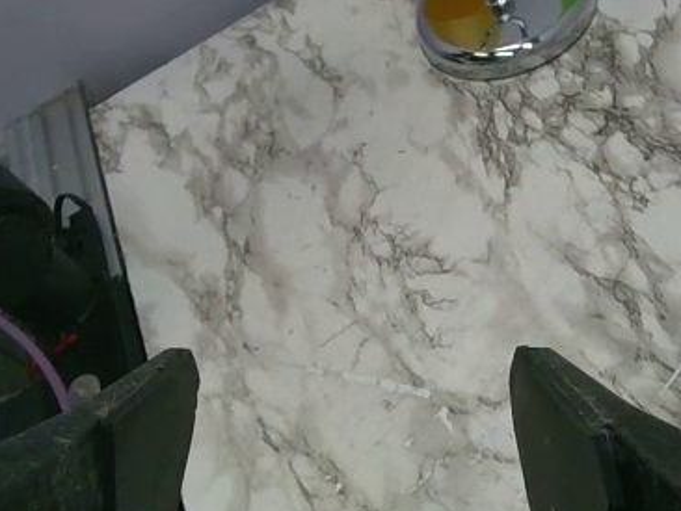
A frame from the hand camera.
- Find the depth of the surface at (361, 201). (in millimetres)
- It's about 551mm away.
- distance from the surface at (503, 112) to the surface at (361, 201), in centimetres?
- Roughly 12.5cm.
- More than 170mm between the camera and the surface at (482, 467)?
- Yep.
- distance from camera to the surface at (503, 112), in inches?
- Depth: 21.4in.
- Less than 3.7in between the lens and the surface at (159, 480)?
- Nope.
